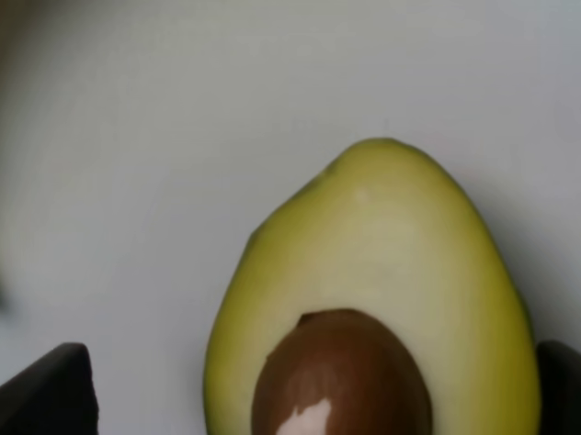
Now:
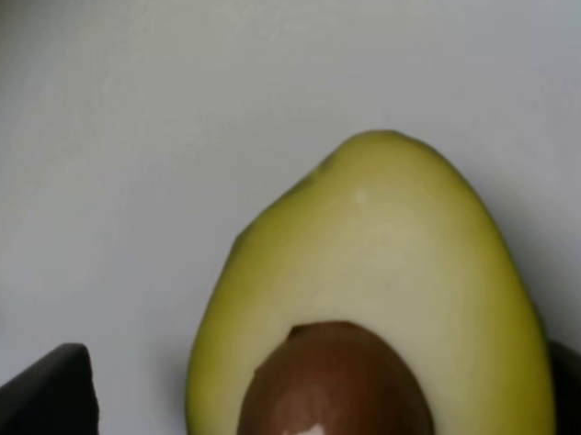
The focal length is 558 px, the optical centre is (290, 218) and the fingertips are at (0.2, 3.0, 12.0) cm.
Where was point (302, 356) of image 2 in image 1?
[310, 339]
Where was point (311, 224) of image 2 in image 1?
[316, 221]
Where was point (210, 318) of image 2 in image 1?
[226, 310]
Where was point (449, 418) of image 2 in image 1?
[445, 399]
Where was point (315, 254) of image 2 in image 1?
[321, 248]
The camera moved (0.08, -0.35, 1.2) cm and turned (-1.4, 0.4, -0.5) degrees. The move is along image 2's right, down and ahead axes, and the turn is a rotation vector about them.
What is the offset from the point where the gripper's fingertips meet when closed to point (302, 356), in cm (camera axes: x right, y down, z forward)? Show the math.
Same point in image 1: (310, 339)
Lens distortion: small
With the camera's turn undone = (310, 339) rotated by (1.4, -0.4, 0.5) degrees = (305, 325)
Shift in y = 325 - 356 = -31 px
Pixels from centre = 325 - 218 = 107 px
Depth = (focal length * move down - pixels from centre * move ahead) / shift = (558 * (-0.35) - 107 * 1.2) / (-31) = (-195.3 - 128.4) / (-31) = -323.7 / (-31) = 10.4 cm
Right of the camera = (x - centre x) * depth / focal length = (302 - 290) * 10.4 / 558 = 0.2 cm
Down from the camera = (y - centre y) * depth / focal length = (356 - 218) * 10.4 / 558 = 2.6 cm
From the fingertips = (right, down, depth) - fingertips = (0.2, 2.6, 10.4) - (0.2, 3.0, 12.0) = (0.0, -0.4, -1.6) cm
Would closing now pinch that exact spot? yes
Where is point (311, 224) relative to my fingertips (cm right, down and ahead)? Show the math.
Same point in image 1: (316, 221)
Lens distortion: small
With the camera's turn undone = (316, 221) rotated by (1.4, -0.4, 0.5) degrees = (312, 208)
Shift in y = 208 - 224 = -16 px
Pixels from centre = 208 - 218 = -10 px
Depth = (focal length * move down - pixels from centre * move ahead) / shift = (558 * (-0.35) - (-10) * 1.2) / (-16) = (-195.3 - (-12)) / (-16) = -183.3 / (-16) = 11.5 cm
Right of the camera = (x - centre x) * depth / focal length = (311 - 290) * 11.5 / 558 = 0.4 cm
Down from the camera = (y - centre y) * depth / focal length = (224 - 218) * 11.5 / 558 = 0.1 cm
From the fingertips = (right, down, depth) - fingertips = (0.4, 0.1, 11.5) - (0.2, 3.0, 12.0) = (0.2, -2.9, -0.5) cm
Would closing now pinch that exact spot? no
